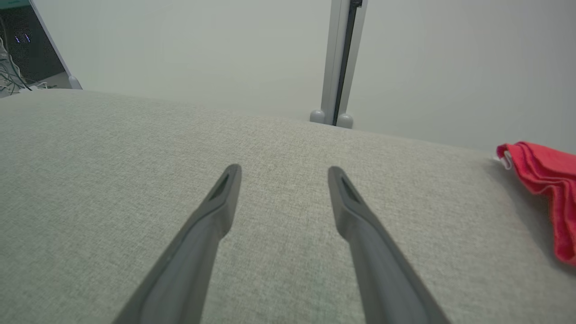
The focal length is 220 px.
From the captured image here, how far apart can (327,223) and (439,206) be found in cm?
9.3

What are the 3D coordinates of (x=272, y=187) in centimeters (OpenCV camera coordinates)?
(-1.0, 2.3, 17.9)

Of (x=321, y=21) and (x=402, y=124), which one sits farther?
(x=402, y=124)

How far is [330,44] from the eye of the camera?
0.464m

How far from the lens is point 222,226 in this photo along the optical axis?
0.081 m

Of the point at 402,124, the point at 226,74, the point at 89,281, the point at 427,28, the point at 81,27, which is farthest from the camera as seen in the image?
the point at 81,27

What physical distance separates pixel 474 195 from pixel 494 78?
372 mm

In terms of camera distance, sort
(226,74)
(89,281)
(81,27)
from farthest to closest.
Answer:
(81,27) > (226,74) > (89,281)

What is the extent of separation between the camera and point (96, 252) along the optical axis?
5.25 inches

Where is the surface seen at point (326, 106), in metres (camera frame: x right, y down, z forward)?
(0.103, -0.132, 0.551)

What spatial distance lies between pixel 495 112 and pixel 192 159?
1.870 ft

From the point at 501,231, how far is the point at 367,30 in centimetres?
41.2

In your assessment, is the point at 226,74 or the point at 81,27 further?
the point at 81,27

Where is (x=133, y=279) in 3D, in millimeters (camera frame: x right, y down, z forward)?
(-85, 68, 121)

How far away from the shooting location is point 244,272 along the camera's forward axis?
0.411 ft

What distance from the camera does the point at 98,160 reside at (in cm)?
20.7

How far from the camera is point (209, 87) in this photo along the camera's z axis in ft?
2.060

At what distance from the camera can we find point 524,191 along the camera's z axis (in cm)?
18.2

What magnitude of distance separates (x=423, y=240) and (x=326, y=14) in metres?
0.448

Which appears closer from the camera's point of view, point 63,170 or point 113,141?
point 63,170

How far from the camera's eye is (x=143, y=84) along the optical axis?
2.339ft

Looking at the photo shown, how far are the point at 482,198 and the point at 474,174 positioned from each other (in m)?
0.036

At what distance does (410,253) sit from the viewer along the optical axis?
13.5 centimetres
